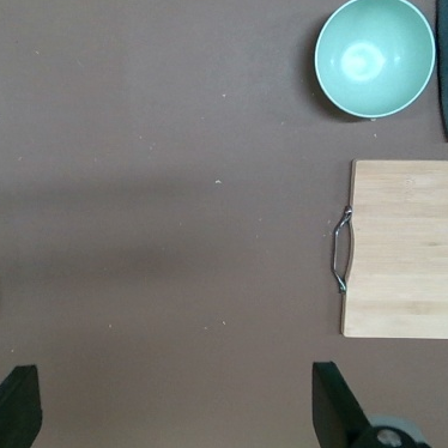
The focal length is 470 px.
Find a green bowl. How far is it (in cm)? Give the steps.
Position in the image: (376, 47)
Edge pixels: (333, 13), (416, 96)
Size in pixels = sqrt((416 - 333)^2 + (96 - 13)^2) = 117 px
Real size ≈ 13.2 cm
Depth = focal length * real size / size in pixels = 470 * 13.2 / 117 = 53.0 cm
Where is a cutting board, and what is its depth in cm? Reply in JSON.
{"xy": [442, 259], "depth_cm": 59.6}
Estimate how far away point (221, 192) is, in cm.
59.4
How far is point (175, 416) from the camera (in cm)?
65.5
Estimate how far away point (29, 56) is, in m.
0.568
